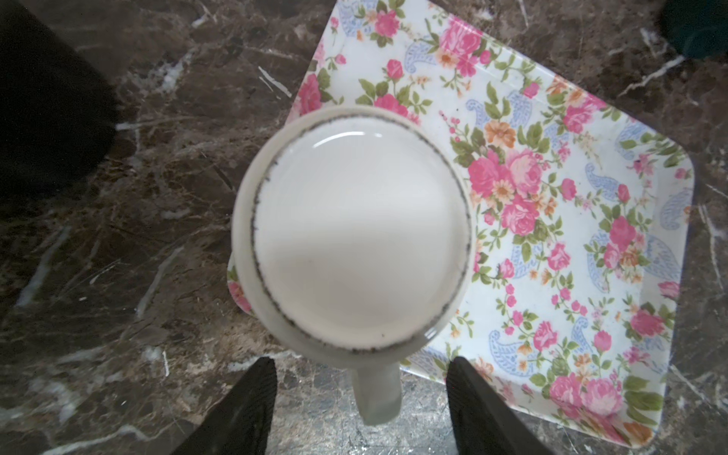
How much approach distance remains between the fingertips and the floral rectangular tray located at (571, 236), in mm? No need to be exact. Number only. 103
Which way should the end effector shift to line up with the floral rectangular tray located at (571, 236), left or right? right
